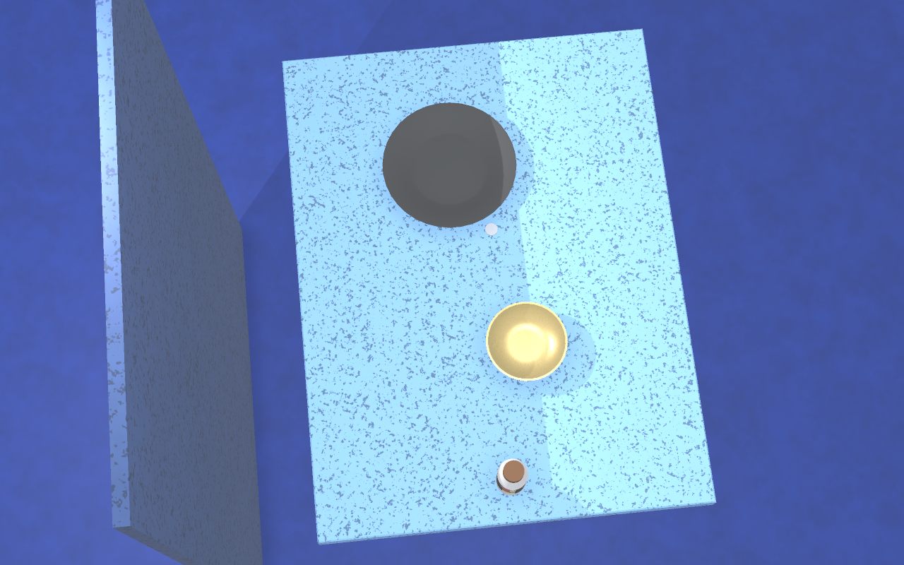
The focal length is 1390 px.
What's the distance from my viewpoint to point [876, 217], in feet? 9.9 ft
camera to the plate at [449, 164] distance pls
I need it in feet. 7.1 ft
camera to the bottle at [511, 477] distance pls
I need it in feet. 6.4 ft
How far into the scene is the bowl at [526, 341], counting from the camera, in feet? 6.9 ft
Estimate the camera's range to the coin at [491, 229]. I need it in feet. 7.0 ft
